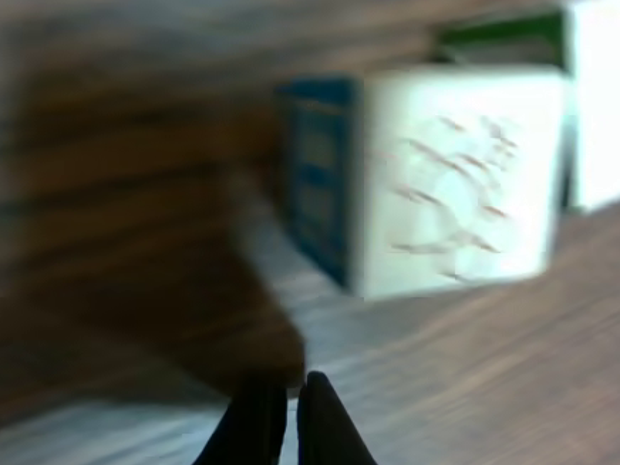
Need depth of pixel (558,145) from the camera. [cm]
6.4 centimeters

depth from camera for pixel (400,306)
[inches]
4.0 inches

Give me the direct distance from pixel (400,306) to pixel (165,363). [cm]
5.1 centimeters

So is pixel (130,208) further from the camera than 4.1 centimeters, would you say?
yes

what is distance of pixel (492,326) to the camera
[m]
0.114 meters

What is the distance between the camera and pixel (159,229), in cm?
8.0 centimeters

